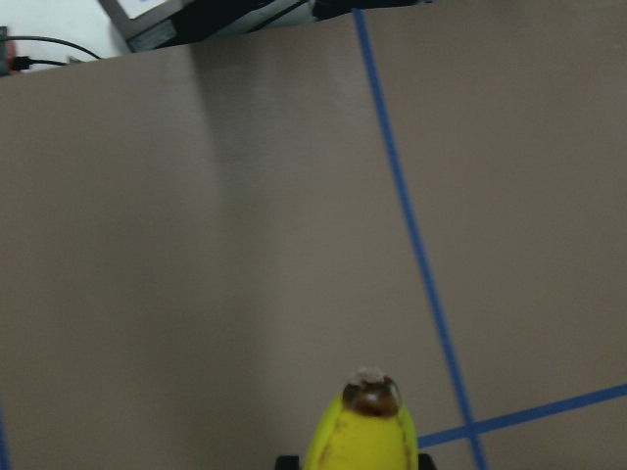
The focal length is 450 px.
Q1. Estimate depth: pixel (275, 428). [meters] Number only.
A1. 0.400

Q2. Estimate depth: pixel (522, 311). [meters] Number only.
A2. 0.395

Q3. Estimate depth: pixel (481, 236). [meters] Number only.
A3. 0.401

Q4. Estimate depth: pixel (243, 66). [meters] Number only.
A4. 0.426

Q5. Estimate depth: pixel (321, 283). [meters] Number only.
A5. 0.407

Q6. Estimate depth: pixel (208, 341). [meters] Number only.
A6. 0.409

